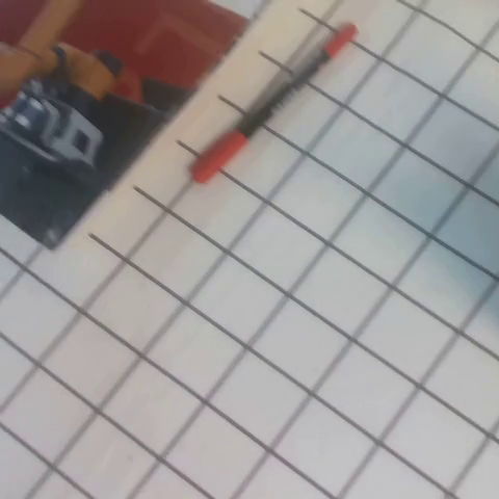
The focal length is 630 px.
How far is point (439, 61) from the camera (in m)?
0.406
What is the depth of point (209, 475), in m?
0.361
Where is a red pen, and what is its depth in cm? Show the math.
Pixel: (211, 161)
Endpoints: (193, 178), (356, 30)
Apparent size = √((356 - 193)² + (178 - 30)²) = 220 px
Actual size ≈ 14.3 cm
Distance = focal length × actual size / apparent size = 630 × 14.3 / 220 = 41.0 cm
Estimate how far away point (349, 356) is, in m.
0.371
